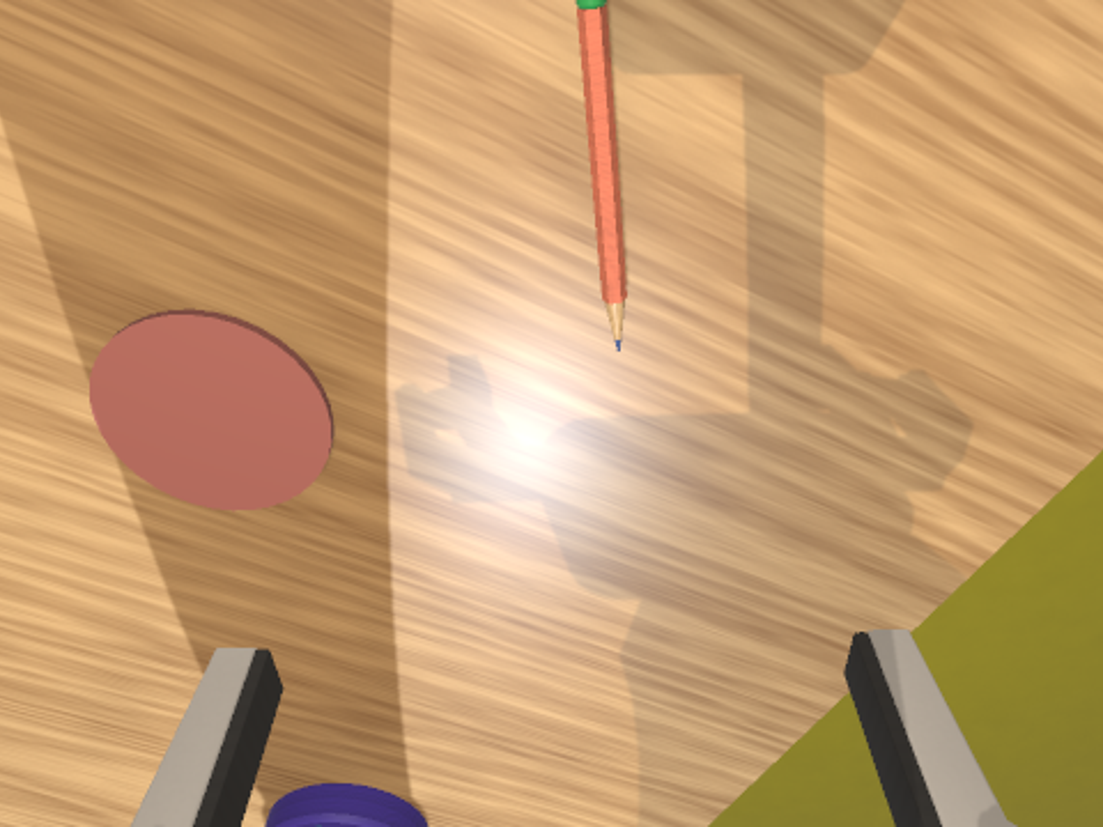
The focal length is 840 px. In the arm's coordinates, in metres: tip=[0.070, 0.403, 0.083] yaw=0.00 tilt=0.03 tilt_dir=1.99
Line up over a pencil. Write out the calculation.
Pencil: pixel (603, 157)
Where the gripper would land: (564, 236)
Gap right in the picture ≈ 0.012 m
Gap up in the picture ≈ 0.028 m
Picture right, in the arm's axes = (cos(yaw), sin(yaw)) = (cos(0.00), sin(0.00)) = (1.000, 0.000)
Picture up, in the arm's axes = (-sin(yaw), cos(yaw)) = (0.000, 1.000)
Move = gap right × picture right + gap up × picture up = 0.012 × (1.000, 0.000) + 0.028 × (0.000, 1.000) = (0.012, 0.028) m
Goal = tip + move = (0.070, 0.403) + (0.012, 0.028) = (0.082, 0.431) m
Distance to move = √(0.012² + 0.028²) = 0.030 m
Lined up before the move (within 0.02 m)? 0.030 ≥ 0.02, so no
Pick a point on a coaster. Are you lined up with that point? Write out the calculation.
Coaster: pixel (212, 410)
Where the gripper would land: (564, 236)
Gap right in the picture ≈ -0.131 m
Gap up in the picture ≈ -0.061 m
Picture right, in the arm's axes = (cos(yaw), sin(yaw)) = (cos(0.00), sin(0.00)) = (1.000, 0.000)
Picture up, in the arm's axes = (-sin(yaw), cos(yaw)) = (0.000, 1.000)
Move = gap right × picture right + gap up × picture up = -0.131 × (1.000, 0.000) + (-0.061) × (0.000, 1.000) = (-0.131, -0.061) m
Goal = tip + move = (0.070, 0.403) + (-0.131, -0.061) = (-0.061, 0.342) m
Distance to move = √((-0.131)² + (-0.061)²) = 0.145 m
Lined up (within 0.02 m)? 0.145 ≥ 0.02, so no
